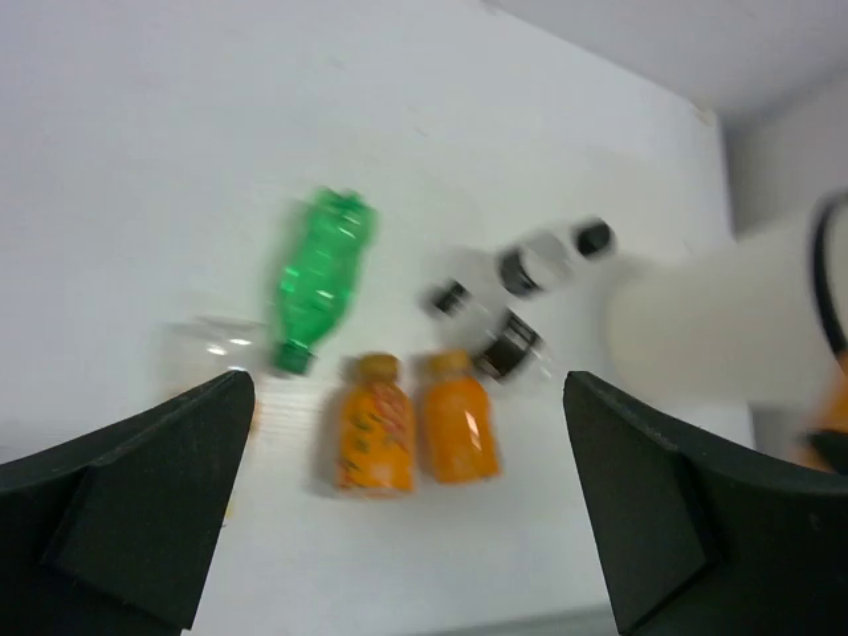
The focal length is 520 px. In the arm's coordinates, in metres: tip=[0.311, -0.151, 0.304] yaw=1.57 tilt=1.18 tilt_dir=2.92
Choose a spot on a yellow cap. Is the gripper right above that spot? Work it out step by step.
Yellow cap: pixel (375, 365)
Going straight down, the gripper lands at: (244, 426)
Error right in the image ~ 0.097 m
Error up in the image ~ 0.052 m
Image right, in the arm's axes = (cos(yaw), sin(yaw)) = (cos(1.57), sin(1.57)) = (0.001, 1.000)
Image up, in the arm's axes = (-sin(yaw), cos(yaw)) = (-1.000, 0.001)
Move = error right * image right + error up * image up = 0.097 * (0.001, 1.000) + 0.052 * (-1.000, 0.001) = (-0.052, 0.097) m
Goal = tip + move = (0.311, -0.151) + (-0.052, 0.097) = (0.259, -0.054) m
Distance to move = sqrt((-0.052)**2 + 0.097**2) = 0.110 m
Lined up (within 0.02 m)? 0.110 >= 0.02, so no
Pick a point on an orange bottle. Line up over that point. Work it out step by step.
Orange bottle: pixel (464, 447)
Going straight down, the gripper lands at: (244, 426)
Error right in the image ~ 0.173 m
Error up in the image ~ -0.017 m
Image right, in the arm's axes = (cos(yaw), sin(yaw)) = (cos(1.57), sin(1.57)) = (0.001, 1.000)
Image up, in the arm's axes = (-sin(yaw), cos(yaw)) = (-1.000, 0.001)
Move = error right * image right + error up * image up = 0.173 * (0.001, 1.000) + (-0.017) * (-1.000, 0.001) = (0.017, 0.173) m
Goal = tip + move = (0.311, -0.151) + (0.017, 0.173) = (0.328, 0.022) m
Distance to move = sqrt(0.017**2 + 0.173**2) = 0.174 m
Already lined up (within 0.02 m)? 0.174 >= 0.02, so no
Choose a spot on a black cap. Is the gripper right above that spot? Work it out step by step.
Black cap: pixel (448, 297)
Going straight down, the gripper lands at: (244, 426)
Error right in the image ~ 0.173 m
Error up in the image ~ 0.122 m
Image right, in the arm's axes = (cos(yaw), sin(yaw)) = (cos(1.57), sin(1.57)) = (0.001, 1.000)
Image up, in the arm's axes = (-sin(yaw), cos(yaw)) = (-1.000, 0.001)
Move = error right * image right + error up * image up = 0.173 * (0.001, 1.000) + 0.122 * (-1.000, 0.001) = (-0.122, 0.173) m
Goal = tip + move = (0.311, -0.151) + (-0.122, 0.173) = (0.189, 0.022) m
Distance to move = sqrt((-0.122)**2 + 0.173**2) = 0.212 m
Lined up (within 0.02 m)? 0.212 >= 0.02, so no
